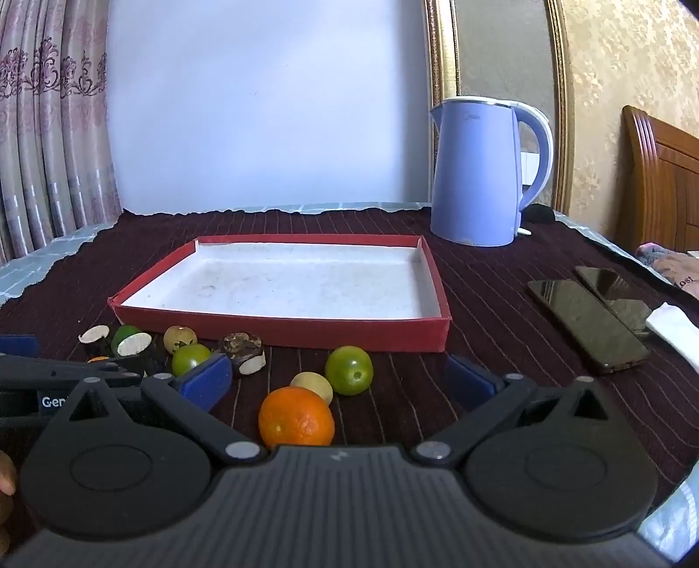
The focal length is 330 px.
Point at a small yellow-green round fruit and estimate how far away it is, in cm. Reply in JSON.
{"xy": [311, 381], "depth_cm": 19.7}
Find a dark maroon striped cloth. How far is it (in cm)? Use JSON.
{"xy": [498, 328], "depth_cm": 27.2}
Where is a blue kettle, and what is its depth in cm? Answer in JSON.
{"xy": [479, 200], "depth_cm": 45.4}
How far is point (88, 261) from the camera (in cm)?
48.8
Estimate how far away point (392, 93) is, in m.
0.820
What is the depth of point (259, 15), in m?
0.761
